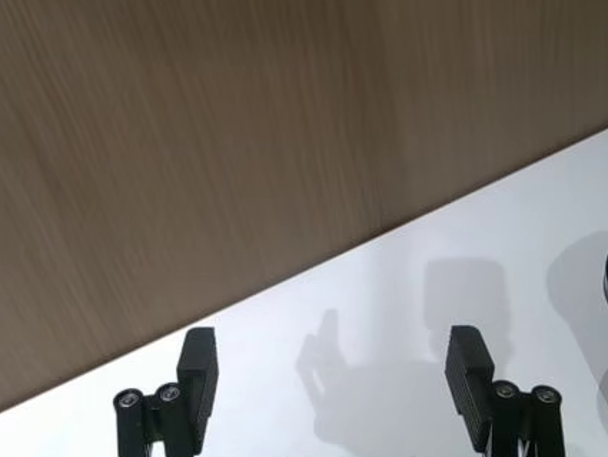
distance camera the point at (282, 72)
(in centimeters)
Approximately 36.5 cm.
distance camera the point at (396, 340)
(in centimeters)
Approximately 34.6 cm.
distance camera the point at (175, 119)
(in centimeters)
Approximately 34.5 cm.
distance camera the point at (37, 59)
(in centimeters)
Approximately 30.0 cm.
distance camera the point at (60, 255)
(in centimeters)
Approximately 34.5 cm.
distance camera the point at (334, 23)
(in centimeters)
Approximately 36.8 cm.
